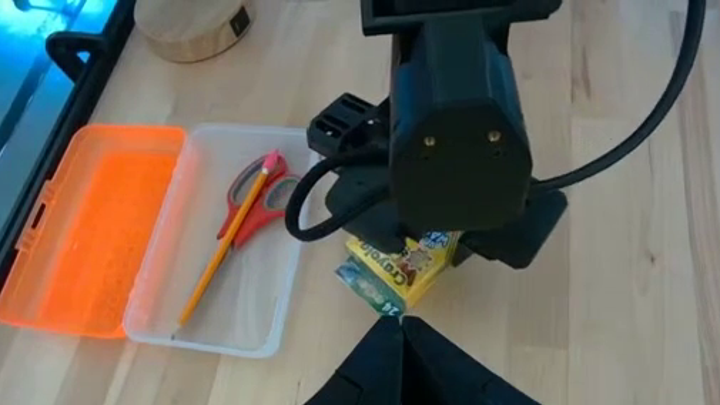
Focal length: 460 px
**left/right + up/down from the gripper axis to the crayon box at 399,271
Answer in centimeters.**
It's 2 cm right and 8 cm down in the gripper's frame.

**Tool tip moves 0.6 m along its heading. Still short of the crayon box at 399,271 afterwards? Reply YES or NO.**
NO.

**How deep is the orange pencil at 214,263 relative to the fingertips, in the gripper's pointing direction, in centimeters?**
29 cm more.

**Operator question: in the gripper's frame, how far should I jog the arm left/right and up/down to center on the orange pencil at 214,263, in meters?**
Go 0.14 m left and 0.09 m down.

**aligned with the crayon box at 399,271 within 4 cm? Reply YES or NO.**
NO.

